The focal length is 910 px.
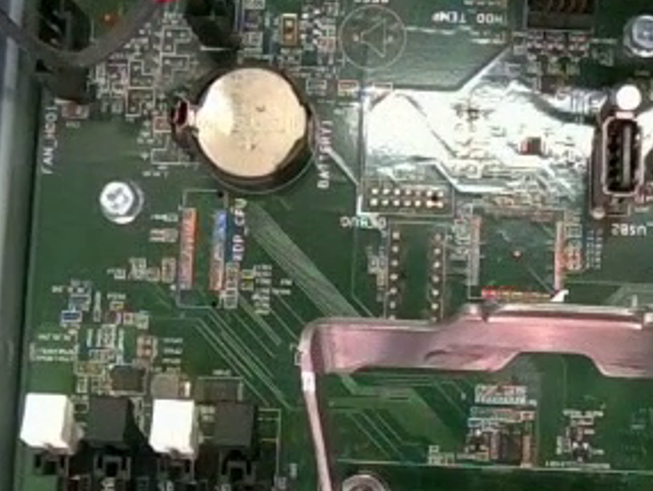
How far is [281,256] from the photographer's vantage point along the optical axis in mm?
169

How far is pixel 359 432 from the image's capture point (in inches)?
6.32

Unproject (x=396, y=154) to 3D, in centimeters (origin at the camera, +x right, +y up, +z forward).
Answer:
(1.3, 1.6, 16.9)

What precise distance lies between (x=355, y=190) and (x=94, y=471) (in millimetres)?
66

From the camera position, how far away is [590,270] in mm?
160

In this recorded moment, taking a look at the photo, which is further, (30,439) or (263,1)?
(263,1)

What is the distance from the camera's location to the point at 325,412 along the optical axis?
157 millimetres

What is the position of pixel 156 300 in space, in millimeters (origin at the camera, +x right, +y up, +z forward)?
(-30, -10, 170)

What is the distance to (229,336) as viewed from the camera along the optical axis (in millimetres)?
167

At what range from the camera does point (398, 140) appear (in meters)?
0.170

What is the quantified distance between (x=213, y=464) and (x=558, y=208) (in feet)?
0.251

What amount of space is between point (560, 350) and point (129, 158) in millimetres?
86

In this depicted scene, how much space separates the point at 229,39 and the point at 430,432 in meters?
0.080

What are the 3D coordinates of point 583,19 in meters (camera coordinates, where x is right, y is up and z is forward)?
(0.047, 0.042, 0.168)

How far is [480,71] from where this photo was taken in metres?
0.170

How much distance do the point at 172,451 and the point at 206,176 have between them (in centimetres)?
5.1

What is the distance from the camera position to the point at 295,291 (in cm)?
16.7

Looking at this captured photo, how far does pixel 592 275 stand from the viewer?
0.526ft

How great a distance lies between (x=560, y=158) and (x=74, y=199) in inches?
3.49
